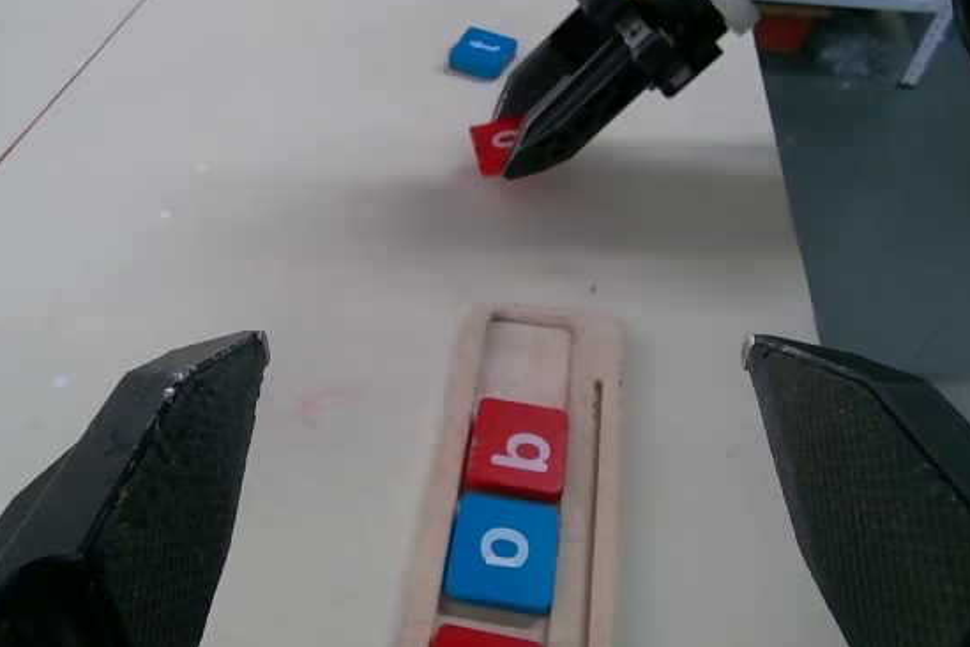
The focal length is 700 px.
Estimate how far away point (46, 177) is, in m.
0.32
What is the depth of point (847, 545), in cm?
7.7
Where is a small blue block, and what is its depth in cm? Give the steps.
Location: (504, 540)
Opposite edges: (496, 606), (513, 500)
Size in the image = √((513 - 496)² + (606 - 500)²) = 107 px
True size ≈ 3.1 cm
Depth = focal length · true size / size in the image = 700 · 3.1 / 107 = 20.3 cm
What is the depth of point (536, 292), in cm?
27.6
